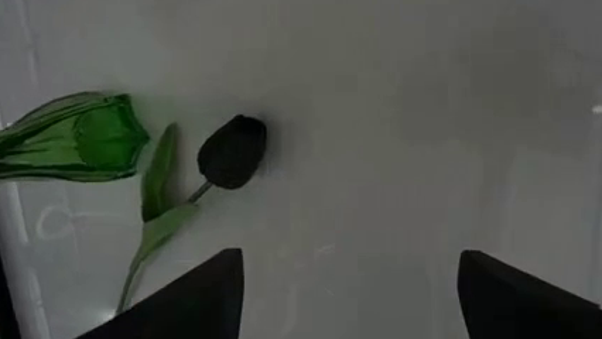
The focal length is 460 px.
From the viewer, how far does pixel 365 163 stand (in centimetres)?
27.4

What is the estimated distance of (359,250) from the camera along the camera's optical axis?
0.288 m

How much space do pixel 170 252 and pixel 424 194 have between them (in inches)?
7.64

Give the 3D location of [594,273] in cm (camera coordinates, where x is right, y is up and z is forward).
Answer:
(16.0, -5.6, 23.9)

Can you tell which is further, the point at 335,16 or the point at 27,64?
the point at 27,64

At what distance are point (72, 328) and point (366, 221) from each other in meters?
0.294

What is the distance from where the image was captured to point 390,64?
0.255m

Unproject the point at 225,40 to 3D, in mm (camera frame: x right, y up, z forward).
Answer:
(-46, 79, 287)

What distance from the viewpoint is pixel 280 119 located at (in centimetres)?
28.6

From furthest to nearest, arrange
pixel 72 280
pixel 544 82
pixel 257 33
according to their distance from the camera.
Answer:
pixel 72 280
pixel 257 33
pixel 544 82

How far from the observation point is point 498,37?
231 millimetres

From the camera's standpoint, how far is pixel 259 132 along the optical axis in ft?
0.889

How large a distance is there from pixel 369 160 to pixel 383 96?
3.8 cm

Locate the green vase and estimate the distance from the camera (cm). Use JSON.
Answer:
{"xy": [74, 141], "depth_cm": 28.7}

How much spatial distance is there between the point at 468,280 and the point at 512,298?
0.061ft

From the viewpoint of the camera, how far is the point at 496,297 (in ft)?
0.282

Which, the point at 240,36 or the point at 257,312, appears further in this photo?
the point at 257,312

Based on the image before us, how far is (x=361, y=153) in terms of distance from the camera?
0.274 m
